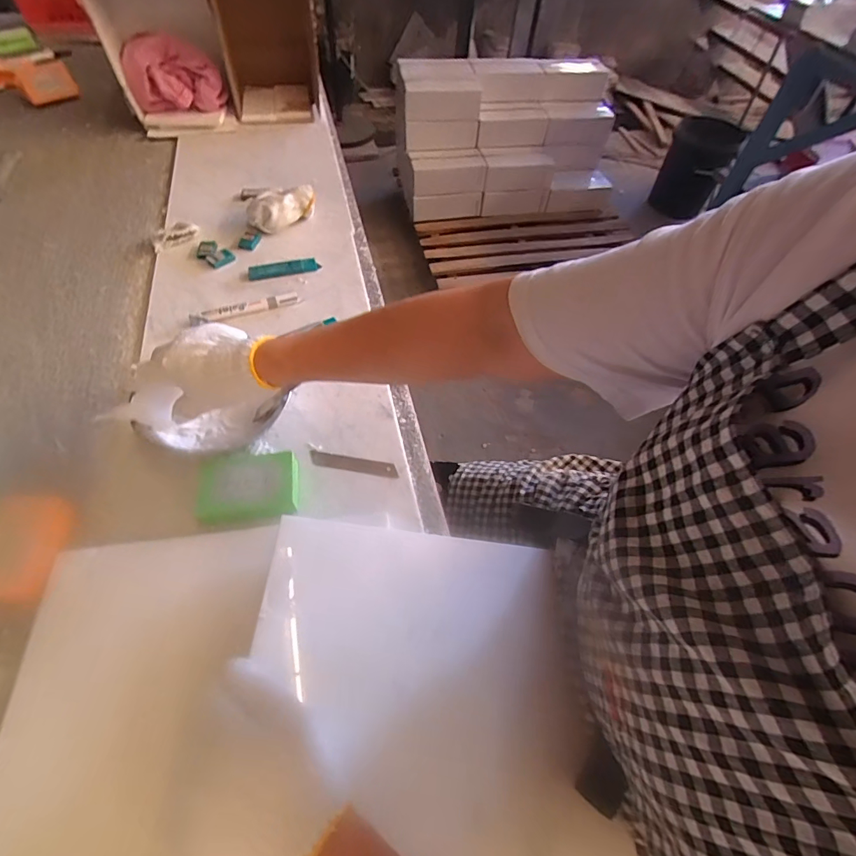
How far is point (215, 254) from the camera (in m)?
0.666
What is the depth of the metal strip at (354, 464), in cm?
49.4
